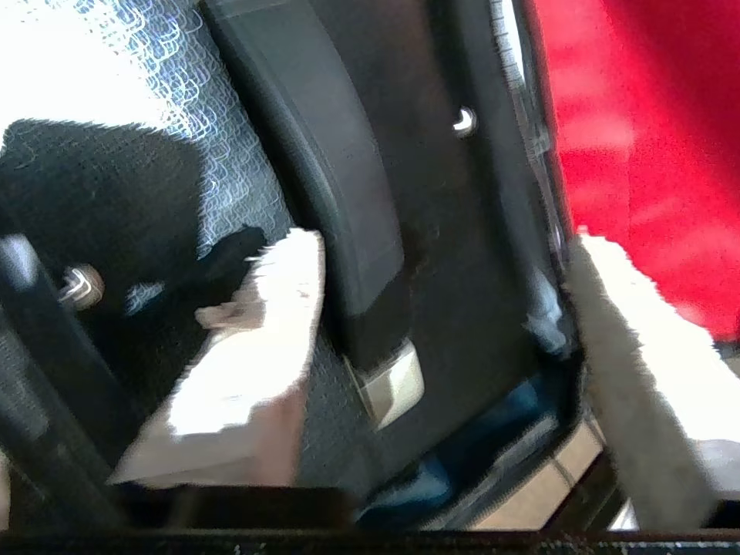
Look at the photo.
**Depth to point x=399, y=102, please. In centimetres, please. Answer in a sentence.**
It's about 19.9 cm away.

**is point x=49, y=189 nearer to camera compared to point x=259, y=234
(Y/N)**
Y

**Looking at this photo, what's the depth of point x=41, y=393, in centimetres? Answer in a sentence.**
I'd say 15.0 cm.

